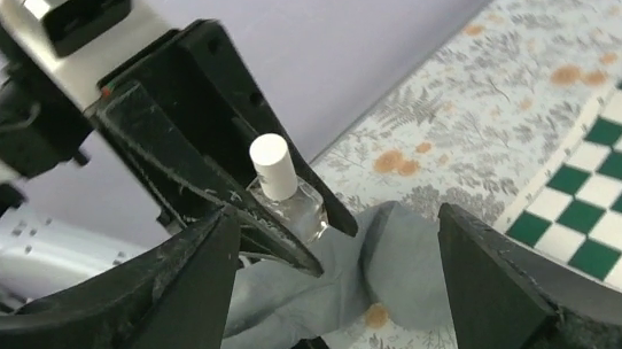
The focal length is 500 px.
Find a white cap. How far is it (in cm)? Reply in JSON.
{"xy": [269, 147], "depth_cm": 20.6}
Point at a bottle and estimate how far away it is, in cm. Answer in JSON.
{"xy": [286, 195], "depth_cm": 22.2}
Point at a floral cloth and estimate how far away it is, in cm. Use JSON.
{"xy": [583, 26], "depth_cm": 71.1}
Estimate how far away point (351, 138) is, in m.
0.804
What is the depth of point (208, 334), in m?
0.116
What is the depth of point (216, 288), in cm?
12.4
